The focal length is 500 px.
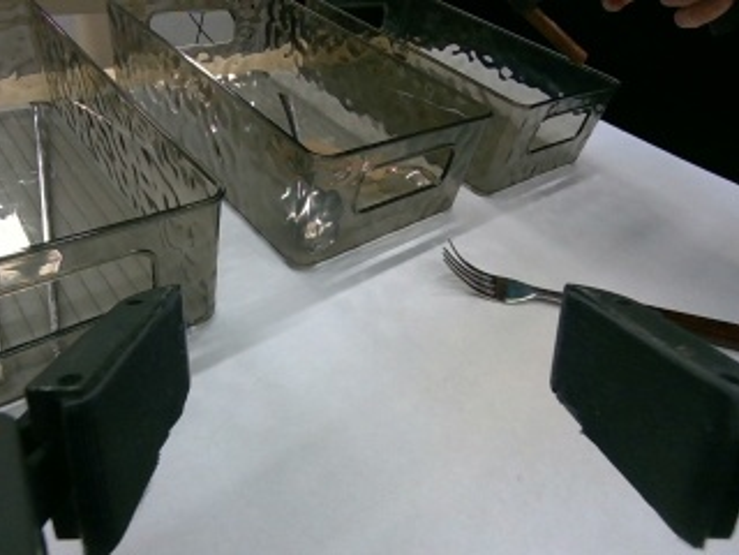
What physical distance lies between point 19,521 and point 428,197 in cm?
31.7

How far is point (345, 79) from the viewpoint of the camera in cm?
42.2

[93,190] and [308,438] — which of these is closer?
[308,438]

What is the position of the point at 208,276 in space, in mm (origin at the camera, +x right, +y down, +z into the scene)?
(-75, -1, 228)

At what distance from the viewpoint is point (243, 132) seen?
0.921ft

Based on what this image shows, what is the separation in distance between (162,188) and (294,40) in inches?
10.54

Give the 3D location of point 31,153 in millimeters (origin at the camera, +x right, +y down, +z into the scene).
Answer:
(-225, -82, 316)

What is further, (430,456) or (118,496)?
(430,456)

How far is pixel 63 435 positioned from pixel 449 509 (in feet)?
0.589

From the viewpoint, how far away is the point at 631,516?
0.225 m

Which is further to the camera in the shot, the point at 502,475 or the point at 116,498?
the point at 502,475

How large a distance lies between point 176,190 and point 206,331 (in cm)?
7.1

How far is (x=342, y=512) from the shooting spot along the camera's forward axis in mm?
196

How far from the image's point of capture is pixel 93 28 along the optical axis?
36.5cm

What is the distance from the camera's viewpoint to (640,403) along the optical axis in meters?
0.081

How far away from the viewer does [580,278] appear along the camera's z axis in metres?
0.351

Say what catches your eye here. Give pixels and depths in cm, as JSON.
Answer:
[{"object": "desk", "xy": [398, 442], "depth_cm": 22.5}, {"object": "fork", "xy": [539, 292], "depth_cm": 32.1}]

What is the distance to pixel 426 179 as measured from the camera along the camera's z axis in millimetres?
365
